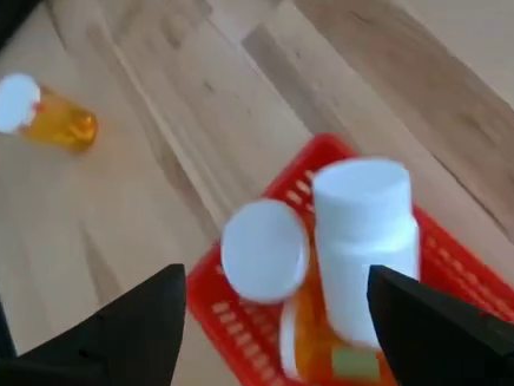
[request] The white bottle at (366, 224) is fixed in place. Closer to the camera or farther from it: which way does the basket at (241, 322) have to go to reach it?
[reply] closer
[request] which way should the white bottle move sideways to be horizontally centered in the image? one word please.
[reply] left
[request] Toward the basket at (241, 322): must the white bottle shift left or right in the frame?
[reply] left
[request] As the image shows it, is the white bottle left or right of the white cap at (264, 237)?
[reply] right
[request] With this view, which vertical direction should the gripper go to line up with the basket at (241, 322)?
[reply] down
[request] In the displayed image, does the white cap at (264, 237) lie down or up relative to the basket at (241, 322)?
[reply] up
